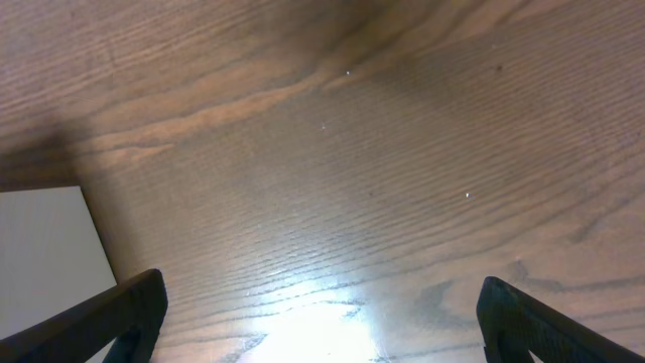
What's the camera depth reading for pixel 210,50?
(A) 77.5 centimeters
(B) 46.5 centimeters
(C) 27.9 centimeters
(C)

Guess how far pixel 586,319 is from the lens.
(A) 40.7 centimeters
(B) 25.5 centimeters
(B)

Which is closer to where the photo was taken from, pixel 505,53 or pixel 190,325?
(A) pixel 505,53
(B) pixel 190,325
(A)

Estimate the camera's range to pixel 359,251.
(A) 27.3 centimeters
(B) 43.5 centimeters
(A)

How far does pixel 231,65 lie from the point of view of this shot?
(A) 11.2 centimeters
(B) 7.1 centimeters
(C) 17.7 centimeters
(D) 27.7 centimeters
(D)

